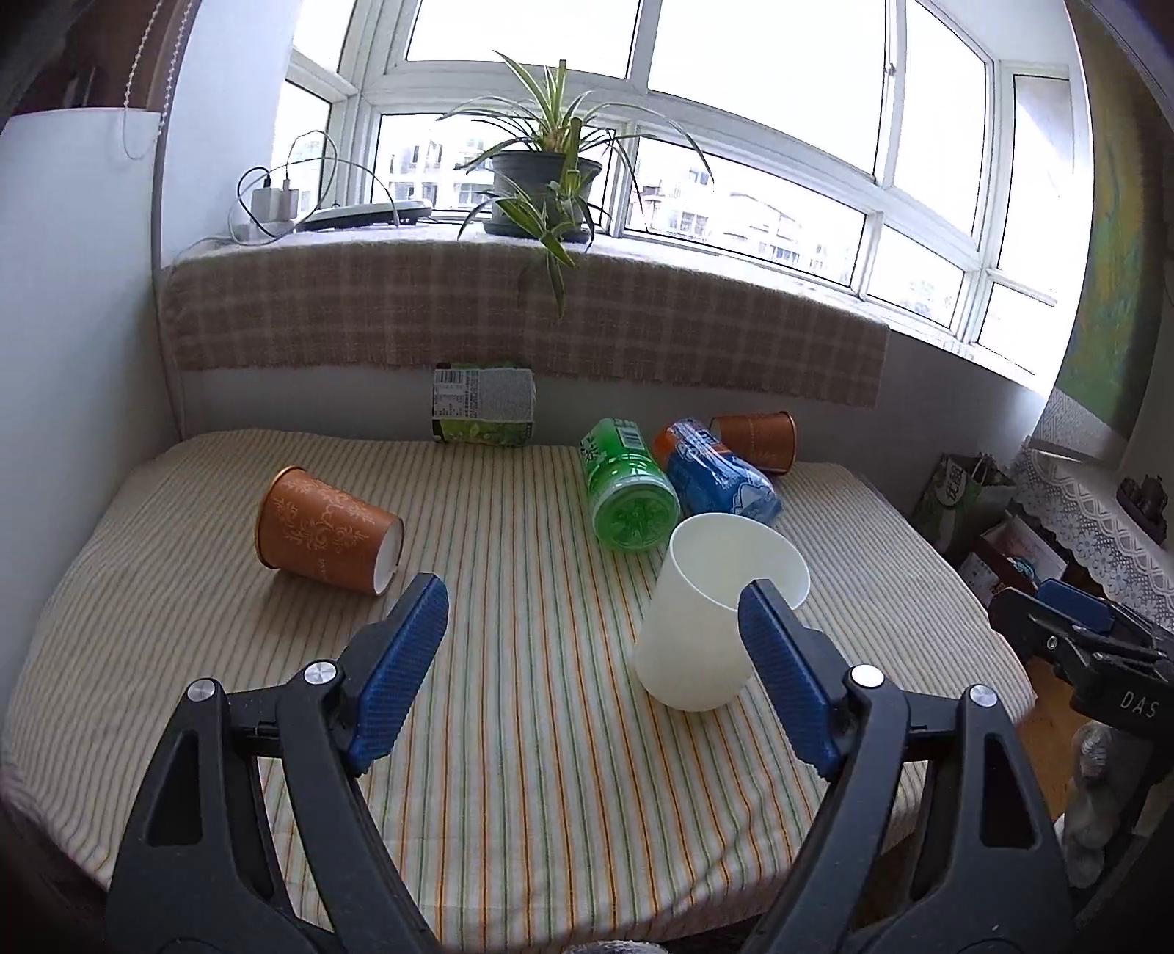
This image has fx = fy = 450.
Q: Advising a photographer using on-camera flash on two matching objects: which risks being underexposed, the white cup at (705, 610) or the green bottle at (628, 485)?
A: the green bottle
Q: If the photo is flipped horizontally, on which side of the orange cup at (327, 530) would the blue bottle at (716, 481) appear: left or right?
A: left
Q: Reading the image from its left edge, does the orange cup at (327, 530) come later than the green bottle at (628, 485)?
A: no
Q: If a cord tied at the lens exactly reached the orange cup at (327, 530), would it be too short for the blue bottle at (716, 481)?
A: yes
